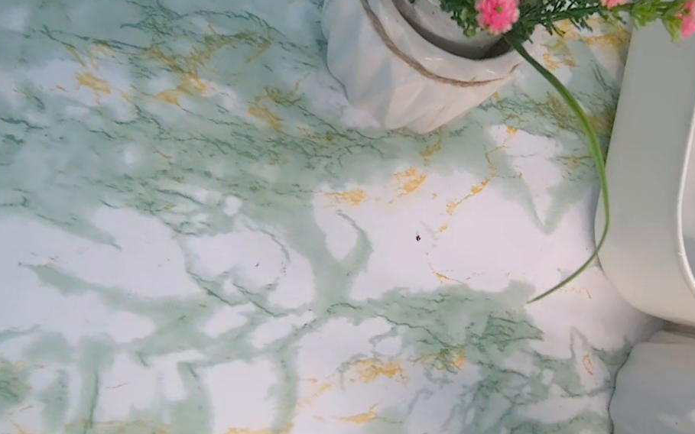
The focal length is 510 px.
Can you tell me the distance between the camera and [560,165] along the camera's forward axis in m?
0.293

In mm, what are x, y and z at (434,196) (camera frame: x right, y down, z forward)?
(49, -10, 273)

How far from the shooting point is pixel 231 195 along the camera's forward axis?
25.1 cm

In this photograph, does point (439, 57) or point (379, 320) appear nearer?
point (439, 57)

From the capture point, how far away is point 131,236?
0.240 m

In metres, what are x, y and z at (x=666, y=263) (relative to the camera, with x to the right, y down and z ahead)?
(0.150, 0.021, 0.221)

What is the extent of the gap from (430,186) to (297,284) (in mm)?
85

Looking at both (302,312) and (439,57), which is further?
(302,312)

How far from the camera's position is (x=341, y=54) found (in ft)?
0.773

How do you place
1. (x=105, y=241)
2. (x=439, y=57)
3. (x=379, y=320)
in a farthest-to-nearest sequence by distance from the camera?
(x=379, y=320)
(x=105, y=241)
(x=439, y=57)

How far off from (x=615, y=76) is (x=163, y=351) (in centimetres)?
29.4

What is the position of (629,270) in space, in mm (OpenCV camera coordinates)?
(150, 26, 252)

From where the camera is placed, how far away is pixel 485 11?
0.403 feet

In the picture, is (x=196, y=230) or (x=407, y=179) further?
(x=407, y=179)

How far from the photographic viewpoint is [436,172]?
0.902 ft

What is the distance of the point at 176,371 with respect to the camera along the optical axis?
238mm

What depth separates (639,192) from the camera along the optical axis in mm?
244

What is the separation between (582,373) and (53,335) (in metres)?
0.267

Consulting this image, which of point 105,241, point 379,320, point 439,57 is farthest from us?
point 379,320

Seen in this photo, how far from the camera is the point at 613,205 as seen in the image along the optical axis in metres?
0.266

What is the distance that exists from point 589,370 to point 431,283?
0.368ft

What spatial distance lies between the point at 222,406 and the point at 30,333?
0.081m

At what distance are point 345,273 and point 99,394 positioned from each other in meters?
0.116
